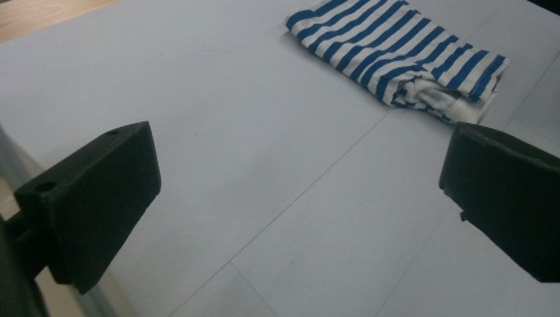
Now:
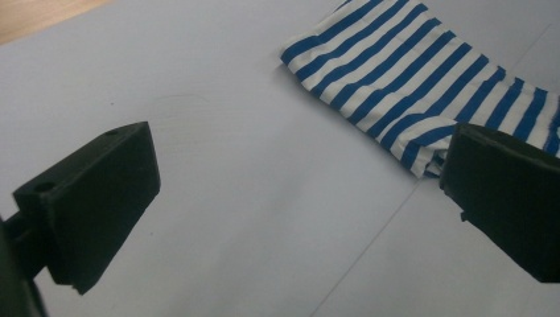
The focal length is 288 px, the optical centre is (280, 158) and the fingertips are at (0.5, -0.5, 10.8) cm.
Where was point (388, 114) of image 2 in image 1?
[366, 60]
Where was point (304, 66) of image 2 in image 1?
[303, 29]
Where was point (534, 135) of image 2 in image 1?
[472, 74]
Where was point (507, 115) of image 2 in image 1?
[455, 63]
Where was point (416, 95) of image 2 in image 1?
[388, 50]
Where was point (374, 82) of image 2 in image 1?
[356, 42]
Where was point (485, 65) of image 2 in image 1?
[441, 32]
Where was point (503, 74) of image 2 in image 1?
[456, 39]
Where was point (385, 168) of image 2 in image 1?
[362, 102]
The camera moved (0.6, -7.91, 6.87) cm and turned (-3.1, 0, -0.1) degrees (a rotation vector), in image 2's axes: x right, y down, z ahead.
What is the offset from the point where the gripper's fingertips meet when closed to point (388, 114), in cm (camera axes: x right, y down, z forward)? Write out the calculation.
Match in image 1: (366, 60)
Lens distortion: small
With the camera's turn undone = (366, 60) rotated by (3.1, 0, 0.1) degrees = (368, 42)
Disparity in y = 42 − 114 = -72 px
Pixels from centre = 42 − 158 = -116 px
Depth = (focal length × move down − pixels from centre × move ahead) / disparity = (288 × (-7.91) − (-116) × 6.87) / (-72) = (-2278.08 − (-796.92)) / (-72) = -1481.16 / (-72) = 20.6 cm
Right of the camera = (x − centre x) × depth / focal length = (388 − 280) × 20.6 / 288 = 7.7 cm
Down from the camera = (y − centre y) × depth / focal length = (114 − 158) × 20.6 / 288 = -3.1 cm
Offset = (right, down, depth) − fingertips = (7.7, -3.1, 20.6) − (0.5, -0.5, 10.8) = (7.2, -2.6, 9.8) cm
If I closed now, would that point be between the fingertips? no
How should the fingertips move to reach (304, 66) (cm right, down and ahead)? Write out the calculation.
Match in image 1: (303, 29)
Lens distortion: small
With the camera's turn undone = (303, 29) rotated by (3.1, 0, 0.1) degrees = (304, 10)
Disparity in y = 10 − 66 = -56 px
Pixels from centre = 10 − 158 = -148 px
Depth = (focal length × move down − pixels from centre × move ahead) / disparity = (288 × (-7.91) − (-148) × 6.87) / (-56) = (-2278.08 − (-1016.76)) / (-56) = -1261.32 / (-56) = 22.5 cm
Right of the camera = (x − centre x) × depth / focal length = (304 − 280) × 22.5 / 288 = 1.9 cm
Down from the camera = (y − centre y) × depth / focal length = (66 − 158) × 22.5 / 288 = -7.2 cm
Offset = (right, down, depth) − fingertips = (1.9, -7.2, 22.5) − (0.5, -0.5, 10.8) = (1.4, -6.7, 11.7) cm
If I closed now, would that point be between the fingertips? no
